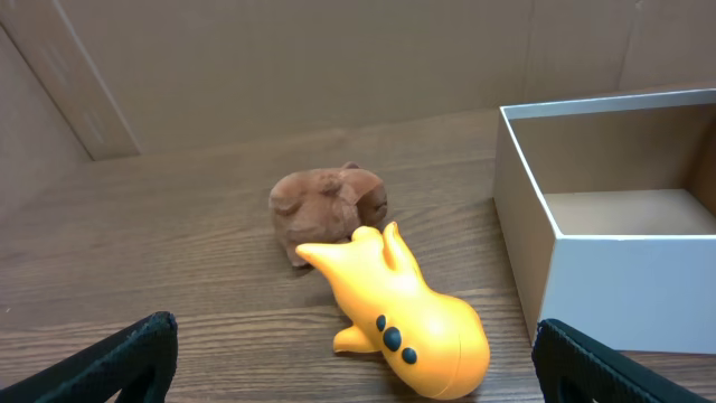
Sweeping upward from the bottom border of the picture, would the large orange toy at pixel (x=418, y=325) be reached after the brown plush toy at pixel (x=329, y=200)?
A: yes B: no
B
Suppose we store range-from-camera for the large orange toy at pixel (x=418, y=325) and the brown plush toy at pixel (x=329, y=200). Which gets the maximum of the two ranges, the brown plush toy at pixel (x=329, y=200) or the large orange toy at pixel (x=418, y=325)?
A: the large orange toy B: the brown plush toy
B
